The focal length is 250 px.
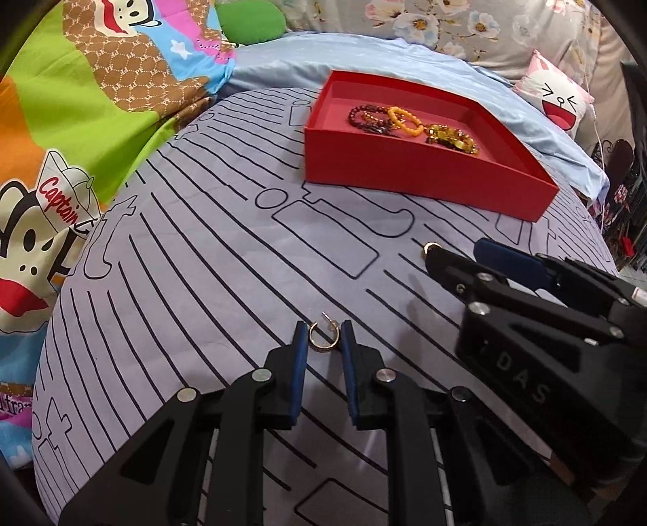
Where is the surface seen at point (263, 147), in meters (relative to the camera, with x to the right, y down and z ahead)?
(-0.061, -0.120, 0.233)

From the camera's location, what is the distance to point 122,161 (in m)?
0.23

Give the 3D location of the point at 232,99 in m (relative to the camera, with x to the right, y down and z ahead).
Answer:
(-0.151, -0.274, 0.331)

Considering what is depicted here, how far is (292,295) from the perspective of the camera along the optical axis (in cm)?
14.2

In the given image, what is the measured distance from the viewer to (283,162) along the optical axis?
21.6cm

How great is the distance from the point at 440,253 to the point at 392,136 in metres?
0.20

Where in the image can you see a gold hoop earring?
(324, 337)

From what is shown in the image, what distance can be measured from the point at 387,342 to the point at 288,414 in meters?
0.08

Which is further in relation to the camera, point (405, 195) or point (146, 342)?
point (405, 195)

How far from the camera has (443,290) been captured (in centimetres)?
14.7

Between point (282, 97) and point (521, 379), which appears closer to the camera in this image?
point (521, 379)

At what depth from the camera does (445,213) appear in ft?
0.61

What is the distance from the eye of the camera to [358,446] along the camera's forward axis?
96mm

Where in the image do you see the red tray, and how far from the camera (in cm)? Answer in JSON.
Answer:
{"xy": [421, 178], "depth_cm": 17.8}

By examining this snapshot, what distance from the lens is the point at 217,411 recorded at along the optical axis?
0.06 metres

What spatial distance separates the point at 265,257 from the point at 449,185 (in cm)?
15.4

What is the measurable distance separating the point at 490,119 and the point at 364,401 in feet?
1.28

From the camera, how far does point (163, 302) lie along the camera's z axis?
0.436ft

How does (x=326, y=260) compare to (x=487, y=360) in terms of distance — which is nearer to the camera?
(x=487, y=360)
